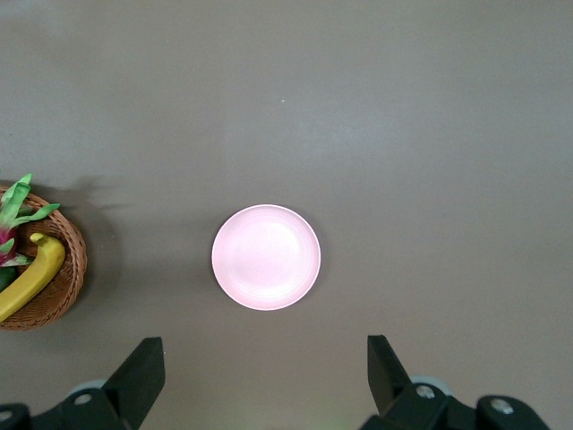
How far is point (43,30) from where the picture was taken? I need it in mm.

585

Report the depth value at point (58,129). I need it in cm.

60.8

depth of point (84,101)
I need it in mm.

603

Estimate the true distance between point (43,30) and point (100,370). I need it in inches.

24.6

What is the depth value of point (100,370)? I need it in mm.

671

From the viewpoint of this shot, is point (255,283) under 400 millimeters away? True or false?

false

